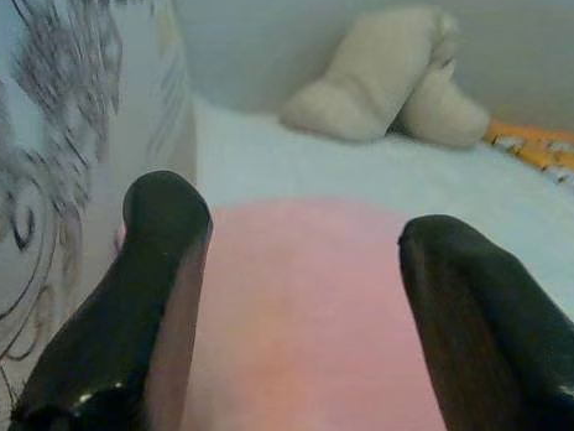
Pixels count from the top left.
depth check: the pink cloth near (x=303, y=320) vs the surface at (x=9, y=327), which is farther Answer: the pink cloth near (x=303, y=320)
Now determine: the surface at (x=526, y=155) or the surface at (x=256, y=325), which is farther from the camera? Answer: the surface at (x=526, y=155)
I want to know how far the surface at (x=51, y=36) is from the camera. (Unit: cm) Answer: 18.9 centimetres
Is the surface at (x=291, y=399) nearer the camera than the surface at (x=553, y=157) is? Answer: yes
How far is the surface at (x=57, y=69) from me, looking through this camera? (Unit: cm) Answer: 19.3 centimetres
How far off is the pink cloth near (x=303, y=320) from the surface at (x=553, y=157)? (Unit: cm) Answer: 119.5 centimetres
